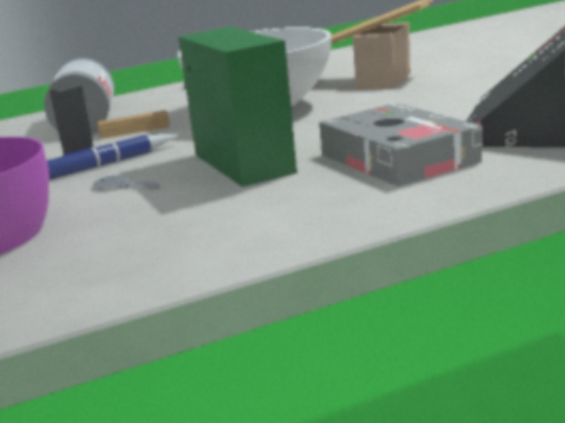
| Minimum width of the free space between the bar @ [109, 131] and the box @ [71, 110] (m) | 0.054 m |
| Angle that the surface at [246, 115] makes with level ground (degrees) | 90° |
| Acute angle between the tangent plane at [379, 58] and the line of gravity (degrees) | 0° |
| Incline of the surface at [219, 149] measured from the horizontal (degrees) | 90° |
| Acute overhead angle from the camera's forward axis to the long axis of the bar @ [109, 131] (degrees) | 75° |
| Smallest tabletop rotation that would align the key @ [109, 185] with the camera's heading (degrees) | 53° |
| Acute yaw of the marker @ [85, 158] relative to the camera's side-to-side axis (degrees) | 33° |
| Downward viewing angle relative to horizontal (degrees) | 21° |
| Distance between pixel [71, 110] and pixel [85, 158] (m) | 0.040 m |
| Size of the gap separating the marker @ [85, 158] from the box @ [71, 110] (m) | 0.004 m |
